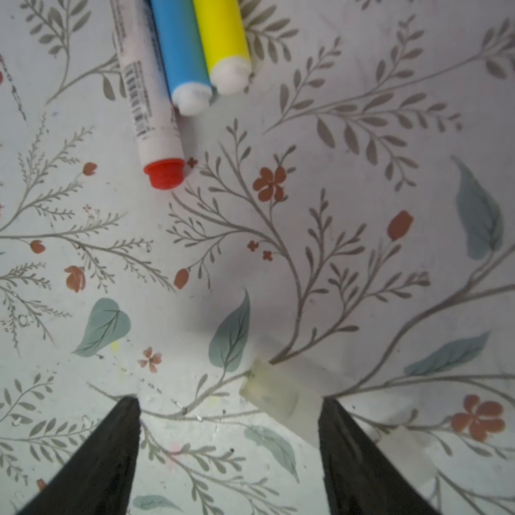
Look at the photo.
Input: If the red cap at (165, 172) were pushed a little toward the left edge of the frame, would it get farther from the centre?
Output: Yes.
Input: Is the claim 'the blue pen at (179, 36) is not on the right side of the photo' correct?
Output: Yes.
